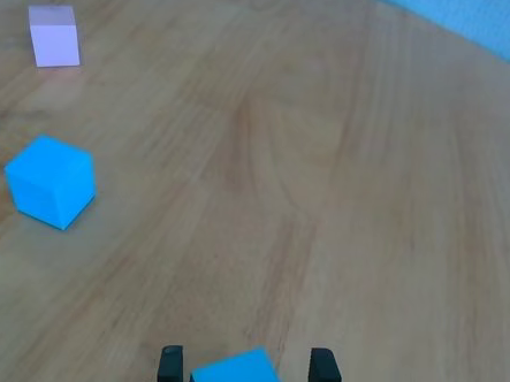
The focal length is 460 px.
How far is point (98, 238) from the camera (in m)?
0.237
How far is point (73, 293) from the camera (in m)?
0.215
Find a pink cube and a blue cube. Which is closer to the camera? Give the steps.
Pink cube: pixel (52, 25), depth ≈ 30.6 cm
Blue cube: pixel (50, 176), depth ≈ 22.0 cm
Comparison: 22.0 < 30.6
Closer: blue cube
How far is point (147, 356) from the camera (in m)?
0.200
